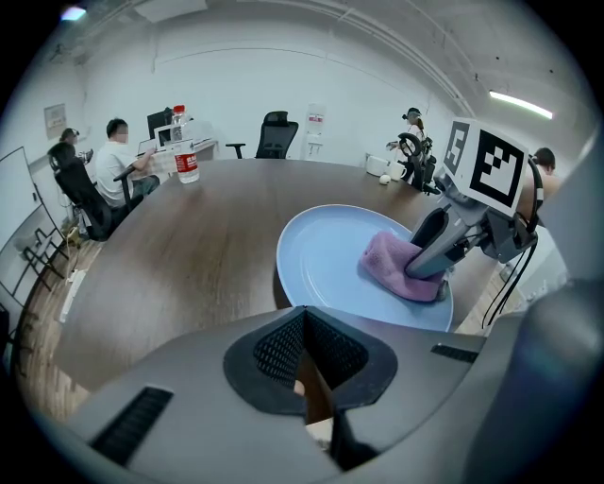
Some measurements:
the cloth located at [393, 265] to the spot at [314, 284] dist - 11 centimetres
closest between the spot at [314, 284] and the spot at [409, 224] - the spot at [314, 284]
further back: the spot at [238, 186] or the spot at [287, 258] - the spot at [238, 186]
